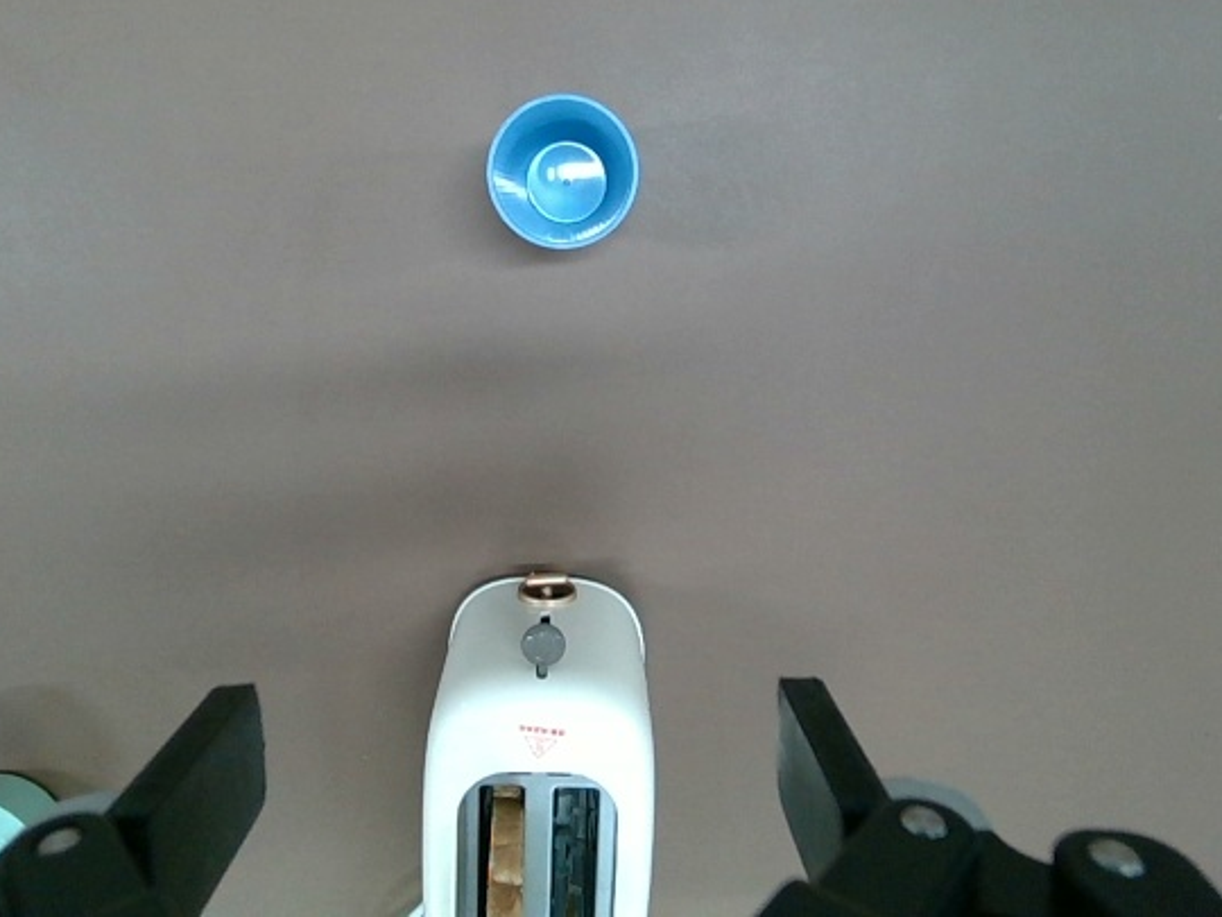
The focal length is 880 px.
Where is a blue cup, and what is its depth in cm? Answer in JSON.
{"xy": [564, 157], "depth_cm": 56.5}
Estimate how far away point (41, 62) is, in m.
0.57
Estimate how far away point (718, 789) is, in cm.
65.8
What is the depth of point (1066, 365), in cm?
59.8
